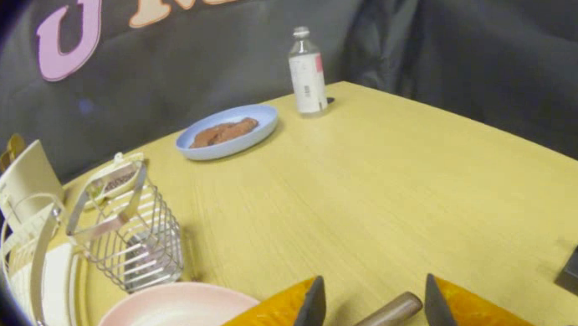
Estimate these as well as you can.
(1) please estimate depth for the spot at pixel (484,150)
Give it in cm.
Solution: 28.6 cm
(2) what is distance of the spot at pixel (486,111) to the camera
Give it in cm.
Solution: 73.9 cm
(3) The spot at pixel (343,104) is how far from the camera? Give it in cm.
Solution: 60.1 cm
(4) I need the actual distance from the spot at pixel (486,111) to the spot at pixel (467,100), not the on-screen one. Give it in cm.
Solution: 9.0 cm
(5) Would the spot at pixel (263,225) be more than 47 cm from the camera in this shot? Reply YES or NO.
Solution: NO
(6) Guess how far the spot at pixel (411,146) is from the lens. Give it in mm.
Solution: 347 mm
